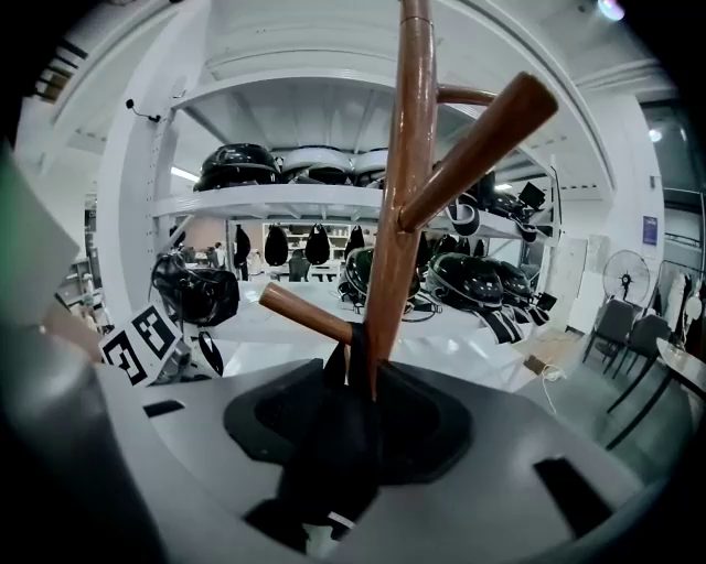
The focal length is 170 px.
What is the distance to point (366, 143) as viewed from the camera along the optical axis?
797mm

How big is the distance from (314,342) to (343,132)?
0.981m

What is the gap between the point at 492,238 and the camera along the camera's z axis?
1.195m

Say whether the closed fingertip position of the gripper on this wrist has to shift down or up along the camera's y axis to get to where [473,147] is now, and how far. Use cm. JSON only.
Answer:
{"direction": "up", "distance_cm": 10.7}

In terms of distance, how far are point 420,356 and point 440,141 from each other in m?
1.235

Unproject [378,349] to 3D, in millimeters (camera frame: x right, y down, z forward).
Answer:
(20, 53, 122)

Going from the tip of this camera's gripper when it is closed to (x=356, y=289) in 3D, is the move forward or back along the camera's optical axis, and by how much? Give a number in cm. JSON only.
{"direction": "forward", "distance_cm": 56.9}

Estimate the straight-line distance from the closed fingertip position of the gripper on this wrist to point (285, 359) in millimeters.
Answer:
978

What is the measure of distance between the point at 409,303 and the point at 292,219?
31.53 inches

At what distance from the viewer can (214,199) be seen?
1.208ft

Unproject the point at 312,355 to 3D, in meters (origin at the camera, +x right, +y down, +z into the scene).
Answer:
(-0.249, 0.460, 0.961)

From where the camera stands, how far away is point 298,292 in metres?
0.865

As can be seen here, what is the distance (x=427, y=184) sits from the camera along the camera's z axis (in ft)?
0.285

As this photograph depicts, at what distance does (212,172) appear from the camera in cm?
36.4

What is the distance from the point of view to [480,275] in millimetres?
684

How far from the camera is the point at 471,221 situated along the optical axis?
42.9cm

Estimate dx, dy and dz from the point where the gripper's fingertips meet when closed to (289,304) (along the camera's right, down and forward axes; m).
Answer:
(-0.036, -0.037, 0.002)

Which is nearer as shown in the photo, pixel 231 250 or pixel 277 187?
pixel 277 187

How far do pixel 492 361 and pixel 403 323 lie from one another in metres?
0.857

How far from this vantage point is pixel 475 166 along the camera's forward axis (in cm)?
5.3

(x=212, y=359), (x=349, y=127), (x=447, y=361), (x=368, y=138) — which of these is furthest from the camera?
(x=447, y=361)

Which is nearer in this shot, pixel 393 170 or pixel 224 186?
pixel 393 170

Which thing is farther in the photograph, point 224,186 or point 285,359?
point 285,359

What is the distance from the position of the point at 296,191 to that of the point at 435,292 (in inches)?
30.53

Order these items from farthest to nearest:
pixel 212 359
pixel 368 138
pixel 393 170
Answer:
1. pixel 368 138
2. pixel 212 359
3. pixel 393 170

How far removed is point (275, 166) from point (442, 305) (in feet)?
3.152

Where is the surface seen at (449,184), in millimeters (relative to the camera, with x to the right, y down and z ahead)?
(56, -56, 82)
